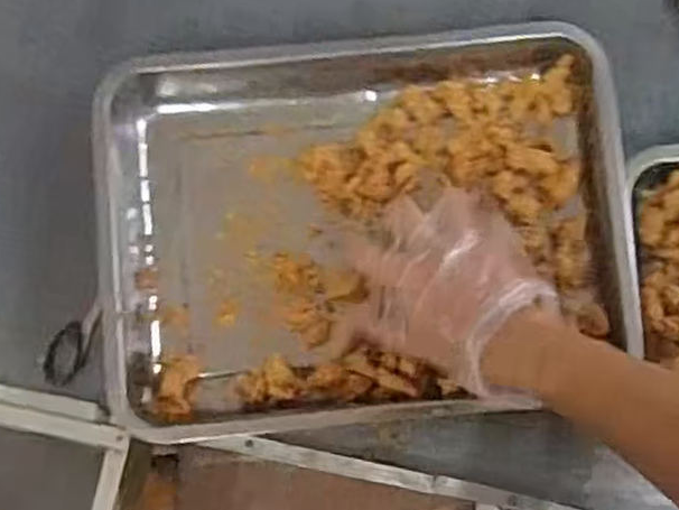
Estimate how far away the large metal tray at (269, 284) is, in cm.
64.5
